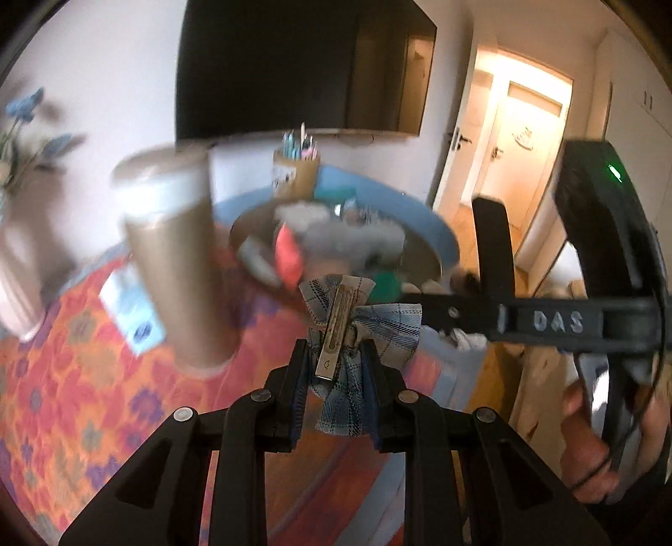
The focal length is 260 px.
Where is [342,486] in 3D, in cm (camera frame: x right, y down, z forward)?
(0.8, 16.9, 16.1)

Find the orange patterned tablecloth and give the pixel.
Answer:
(63,398)

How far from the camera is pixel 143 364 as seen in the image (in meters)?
0.21

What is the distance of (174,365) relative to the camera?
0.728ft

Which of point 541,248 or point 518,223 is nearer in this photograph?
point 541,248

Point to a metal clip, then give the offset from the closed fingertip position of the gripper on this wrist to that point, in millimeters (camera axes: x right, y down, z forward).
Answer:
(336, 332), offset (2, -11, -13)

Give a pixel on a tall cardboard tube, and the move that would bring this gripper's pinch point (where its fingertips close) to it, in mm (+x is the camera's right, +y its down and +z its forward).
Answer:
[176, 269], offset (-101, -42, 15)

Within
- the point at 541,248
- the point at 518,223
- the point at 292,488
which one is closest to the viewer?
the point at 292,488

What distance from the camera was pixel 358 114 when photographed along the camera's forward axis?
0.58 m

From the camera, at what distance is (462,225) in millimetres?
2731

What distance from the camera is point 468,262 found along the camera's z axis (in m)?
2.10

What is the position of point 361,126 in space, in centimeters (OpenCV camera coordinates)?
(7.9, -42.6, 62.0)

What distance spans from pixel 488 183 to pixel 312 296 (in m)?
4.01

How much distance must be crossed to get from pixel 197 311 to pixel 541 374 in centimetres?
115.9

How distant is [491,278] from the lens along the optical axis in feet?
1.11

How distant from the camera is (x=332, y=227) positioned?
291 millimetres

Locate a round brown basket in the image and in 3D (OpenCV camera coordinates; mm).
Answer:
[424,251], at (131, -41, 350)

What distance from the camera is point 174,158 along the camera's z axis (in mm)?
112

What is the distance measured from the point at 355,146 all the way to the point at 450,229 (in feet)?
1.75

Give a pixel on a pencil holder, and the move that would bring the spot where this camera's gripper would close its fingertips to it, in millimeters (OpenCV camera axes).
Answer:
(296,172), offset (-68, -238, 322)

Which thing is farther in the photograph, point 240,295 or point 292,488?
point 240,295

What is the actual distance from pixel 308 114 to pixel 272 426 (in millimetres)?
558
